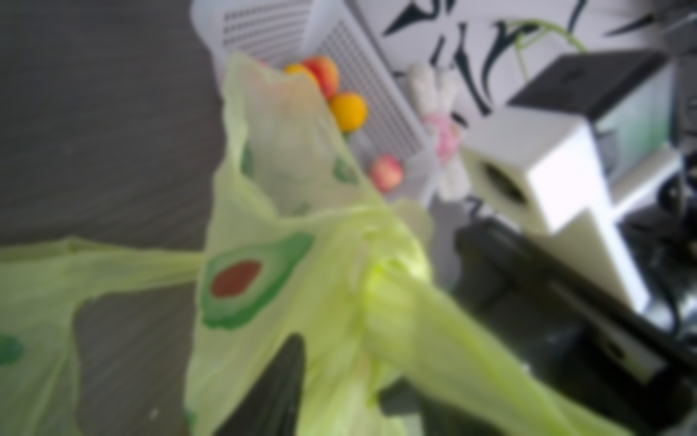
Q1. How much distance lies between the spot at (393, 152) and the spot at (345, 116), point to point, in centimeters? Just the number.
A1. 12.0

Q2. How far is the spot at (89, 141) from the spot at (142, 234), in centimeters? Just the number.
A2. 9.6

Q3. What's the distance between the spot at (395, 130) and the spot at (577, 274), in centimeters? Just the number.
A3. 39.0

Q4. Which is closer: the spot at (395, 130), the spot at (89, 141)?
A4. spot at (89, 141)

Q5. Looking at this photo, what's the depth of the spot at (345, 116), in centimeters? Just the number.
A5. 40.5

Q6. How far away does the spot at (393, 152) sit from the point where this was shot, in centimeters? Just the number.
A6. 47.2

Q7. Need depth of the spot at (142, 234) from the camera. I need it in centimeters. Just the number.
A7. 24.3

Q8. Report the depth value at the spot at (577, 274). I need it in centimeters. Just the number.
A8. 10.3

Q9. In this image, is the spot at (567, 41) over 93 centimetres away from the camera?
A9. no

